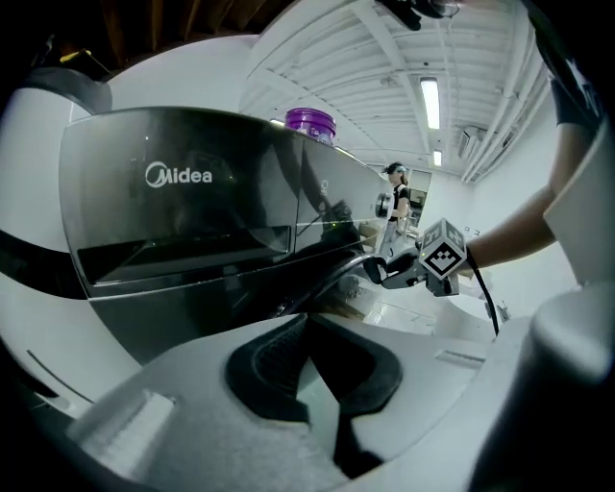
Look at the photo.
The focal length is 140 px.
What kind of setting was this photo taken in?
It is an indoor room with white walls and a white ceiling with strip lights.
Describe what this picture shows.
A wide-angle view from a gripper shows a dark Midea appliance with a purple container on top, an arm beside a device with a black-and-white marker cube, and a person in a cap in the background.
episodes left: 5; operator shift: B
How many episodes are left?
5 episodes
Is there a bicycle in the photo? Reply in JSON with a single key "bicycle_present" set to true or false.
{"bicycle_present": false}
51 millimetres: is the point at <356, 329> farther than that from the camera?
Yep
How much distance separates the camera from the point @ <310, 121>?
331 millimetres
